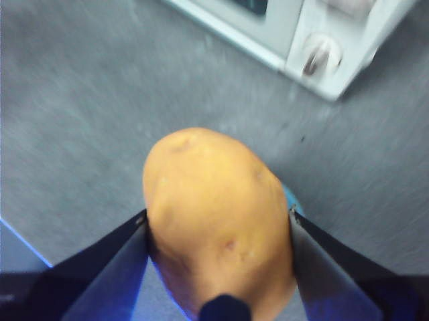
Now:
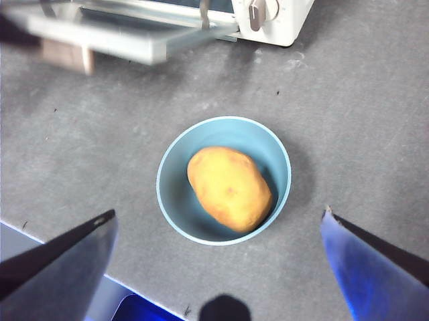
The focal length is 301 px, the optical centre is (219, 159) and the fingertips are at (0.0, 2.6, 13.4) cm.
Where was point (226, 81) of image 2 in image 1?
[251, 108]
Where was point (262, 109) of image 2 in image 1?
[282, 152]
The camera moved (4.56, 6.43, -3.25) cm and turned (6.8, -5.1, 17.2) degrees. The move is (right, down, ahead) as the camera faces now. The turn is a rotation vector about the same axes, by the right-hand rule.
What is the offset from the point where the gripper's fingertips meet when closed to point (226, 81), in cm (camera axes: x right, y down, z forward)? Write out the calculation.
Same point in image 1: (251, 108)
Lens distortion: small
With the camera's turn undone = (251, 108) rotated by (-6.8, 5.1, -17.2) degrees = (266, 132)
Disparity in y = 132 - 81 = 51 px
Pixels from centre = 132 - 159 = -27 px
Depth = (focal length * move down - pixels from centre * move ahead) / disparity = (301 * 6.43 - (-27) * (-3.25)) / 51 = (1935.43 - 87.75) / 51 = 1847.68 / 51 = 36.2 cm
Right of the camera = (x - centre x) * depth / focal length = (226 - 219) * 36.2 / 301 = 0.8 cm
Down from the camera = (y - centre y) * depth / focal length = (81 - 159) * 36.2 / 301 = -9.4 cm
Offset = (right, down, depth) - fingertips = (0.8, -9.4, 36.2) - (0.0, 2.6, 13.4) = (0.8, -12.0, 22.8) cm
Between the fingers? no
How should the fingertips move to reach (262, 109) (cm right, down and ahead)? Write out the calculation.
Same point in image 1: (282, 152)
Lens distortion: small
With the camera's turn undone = (282, 152) rotated by (-6.8, 5.1, -17.2) degrees = (311, 165)
Disparity in y = 165 - 109 = 56 px
Pixels from centre = 165 - 159 = 6 px
Depth = (focal length * move down - pixels from centre * move ahead) / disparity = (301 * 6.43 - 6 * (-3.25)) / 56 = (1935.43 - (-19.5)) / 56 = 1954.93 / 56 = 34.9 cm
Right of the camera = (x - centre x) * depth / focal length = (262 - 219) * 34.9 / 301 = 5.0 cm
Down from the camera = (y - centre y) * depth / focal length = (109 - 159) * 34.9 / 301 = -5.8 cm
Offset = (right, down, depth) - fingertips = (5.0, -5.8, 34.9) - (0.0, 2.6, 13.4) = (5.0, -8.4, 21.5) cm
Between the fingers? no
